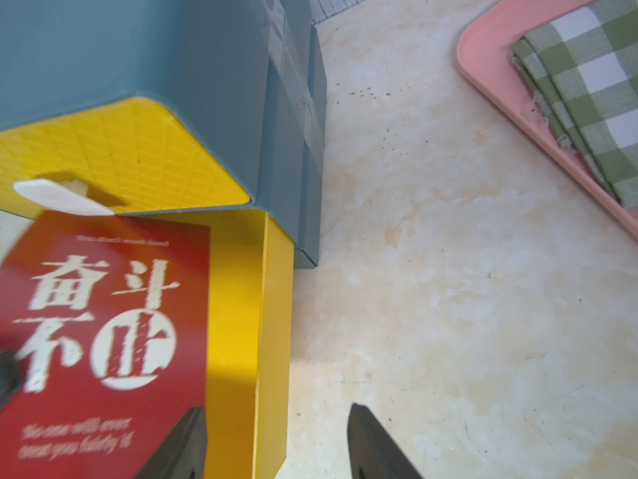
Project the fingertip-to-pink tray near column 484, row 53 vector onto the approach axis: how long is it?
257 millimetres
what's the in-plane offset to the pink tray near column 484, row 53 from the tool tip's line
right 198 millimetres, up 132 millimetres
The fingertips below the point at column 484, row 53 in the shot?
yes
